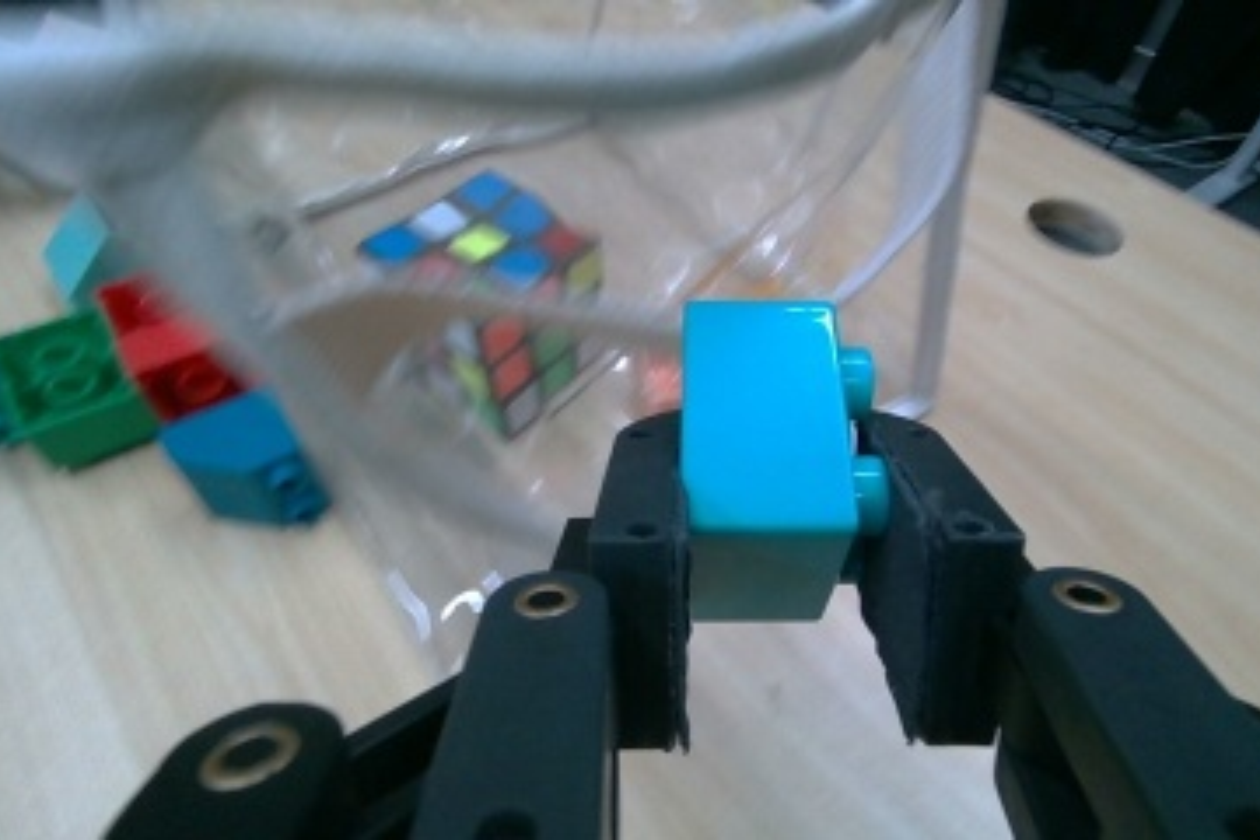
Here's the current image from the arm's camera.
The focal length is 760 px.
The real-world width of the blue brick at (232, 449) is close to 3 cm.
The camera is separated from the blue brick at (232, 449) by 22 cm.
